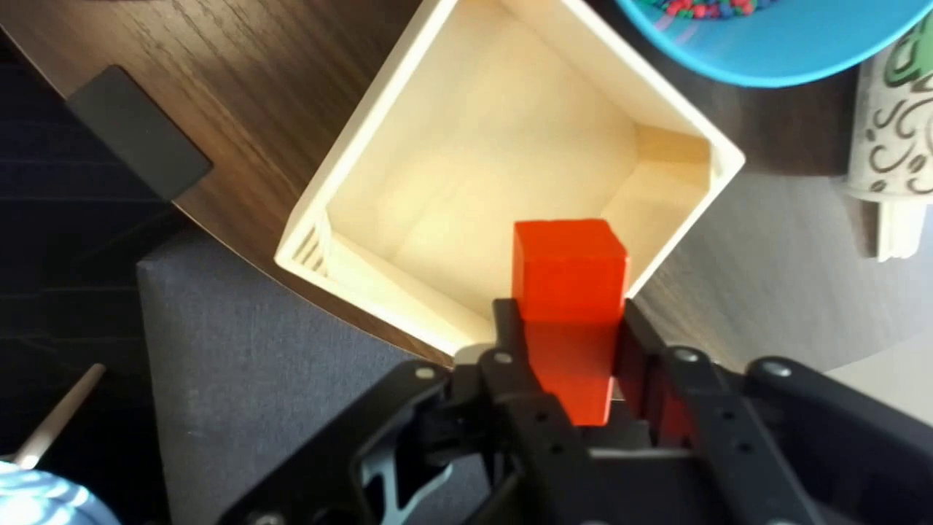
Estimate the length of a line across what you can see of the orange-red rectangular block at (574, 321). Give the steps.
Real span ≈ 2.8 cm
Edges: (521, 320), (619, 323)
Span in the image = sqrt((619 - 521)^2 + (323 - 320)^2) = 98 px
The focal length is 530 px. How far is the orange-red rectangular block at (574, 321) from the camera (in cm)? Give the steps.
Distance from the camera = focal length * real span / span in the image = 530 * 2.8 / 98 = 15.1 cm
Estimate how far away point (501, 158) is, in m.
0.250
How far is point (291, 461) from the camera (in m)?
0.092
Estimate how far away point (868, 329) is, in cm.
34.8
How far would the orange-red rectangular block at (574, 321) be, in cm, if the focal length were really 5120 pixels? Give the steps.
Distance from the camera = focal length * real span / span in the image = 5120 * 2.8 / 98 = 146.3 cm
